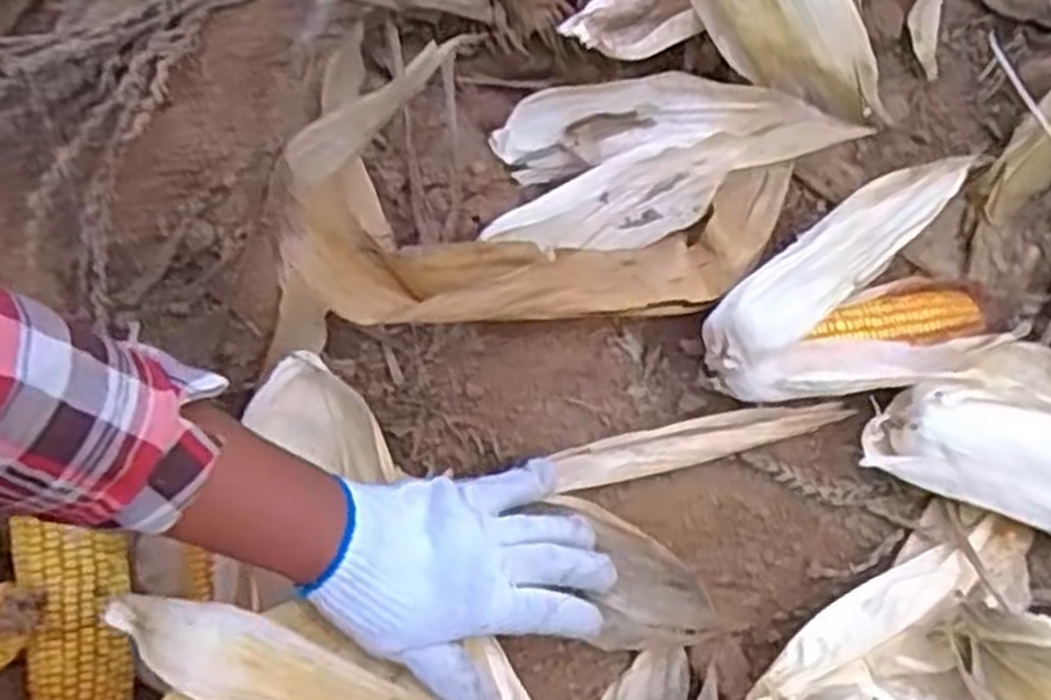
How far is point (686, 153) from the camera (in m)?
0.575
